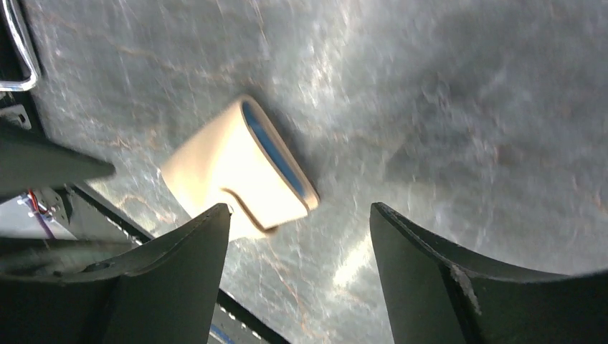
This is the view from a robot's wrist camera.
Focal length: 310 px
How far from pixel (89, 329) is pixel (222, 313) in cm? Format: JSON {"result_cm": 32.6}
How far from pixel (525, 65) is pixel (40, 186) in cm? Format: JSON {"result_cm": 28.2}
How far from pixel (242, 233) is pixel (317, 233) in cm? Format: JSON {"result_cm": 5.2}
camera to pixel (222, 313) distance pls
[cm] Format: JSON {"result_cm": 35.0}
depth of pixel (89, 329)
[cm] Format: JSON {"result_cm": 5.6}
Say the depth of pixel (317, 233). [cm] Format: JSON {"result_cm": 20.9}
